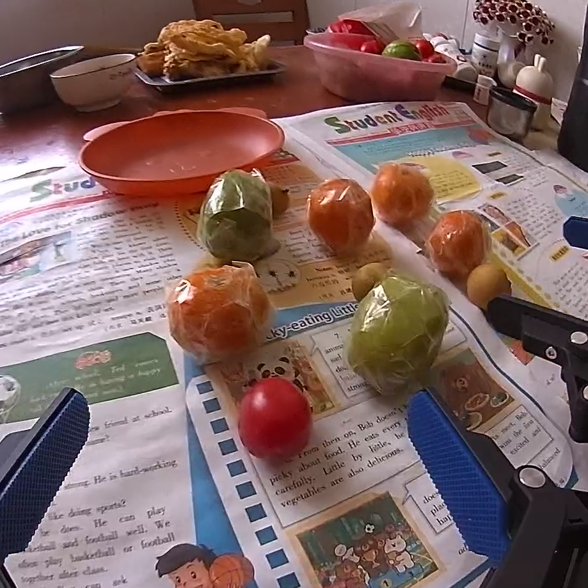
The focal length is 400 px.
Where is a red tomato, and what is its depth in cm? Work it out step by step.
Pixel: (274, 418)
Opposite edges: (237, 420), (312, 420)
Span in pixels = 312 - 237 = 75 px
True span ≈ 2.5 cm
Distance = focal length * true span / span in pixels = 400 * 2.5 / 75 = 13.3 cm
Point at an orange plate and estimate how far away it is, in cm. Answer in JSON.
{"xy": [182, 149], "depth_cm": 32.3}
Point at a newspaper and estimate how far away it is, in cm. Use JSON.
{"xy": [54, 274], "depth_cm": 20.8}
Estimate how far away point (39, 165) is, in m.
0.328
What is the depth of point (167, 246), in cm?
22.9
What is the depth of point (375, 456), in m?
0.135
